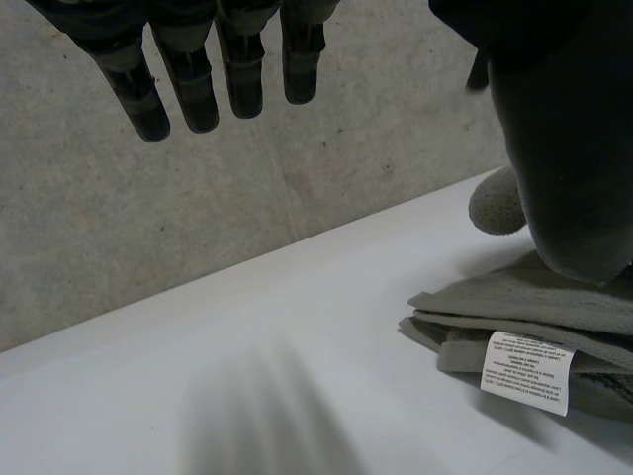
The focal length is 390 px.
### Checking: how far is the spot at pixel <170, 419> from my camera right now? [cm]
28.6

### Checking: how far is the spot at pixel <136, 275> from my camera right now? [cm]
63.1

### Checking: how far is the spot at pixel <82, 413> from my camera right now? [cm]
33.0

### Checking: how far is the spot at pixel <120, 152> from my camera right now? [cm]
59.4

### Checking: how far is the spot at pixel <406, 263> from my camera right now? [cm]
44.8

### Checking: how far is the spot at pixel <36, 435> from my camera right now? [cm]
31.7

